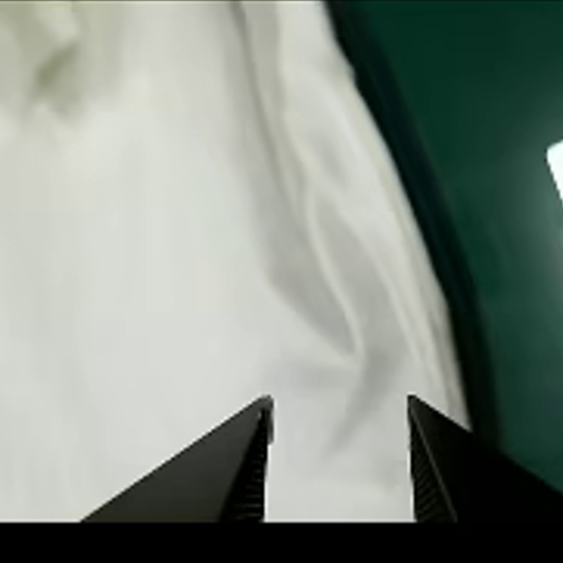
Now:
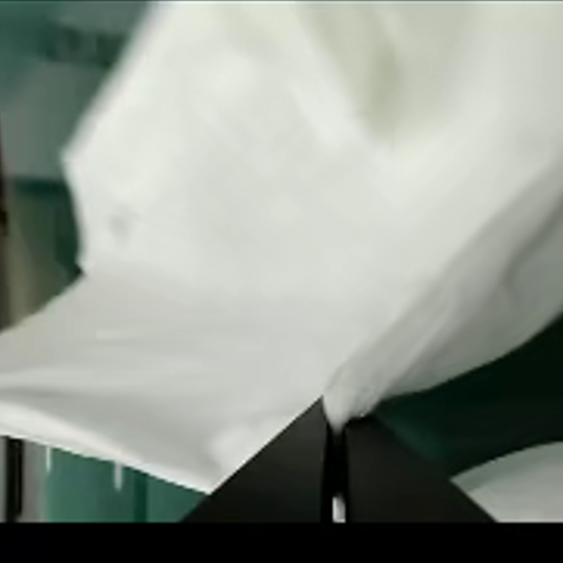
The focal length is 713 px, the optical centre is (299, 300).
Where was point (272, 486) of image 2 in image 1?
on the gripper
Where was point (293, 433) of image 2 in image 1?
on the gripper
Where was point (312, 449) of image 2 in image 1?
on the gripper
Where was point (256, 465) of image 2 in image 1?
on the gripper
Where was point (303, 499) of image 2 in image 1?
on the gripper
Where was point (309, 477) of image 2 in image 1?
on the gripper
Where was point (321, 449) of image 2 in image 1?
on the gripper
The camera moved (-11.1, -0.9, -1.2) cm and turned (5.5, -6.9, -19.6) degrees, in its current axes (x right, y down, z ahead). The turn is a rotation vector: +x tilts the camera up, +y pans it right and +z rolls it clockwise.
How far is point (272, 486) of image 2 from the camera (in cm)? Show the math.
Same point in image 1: it moves with the camera, so can't triangulate
Depth ≈ 11.7 cm
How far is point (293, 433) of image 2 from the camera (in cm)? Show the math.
Same point in image 1: it moves with the camera, so can't triangulate
Depth ≈ 14.1 cm
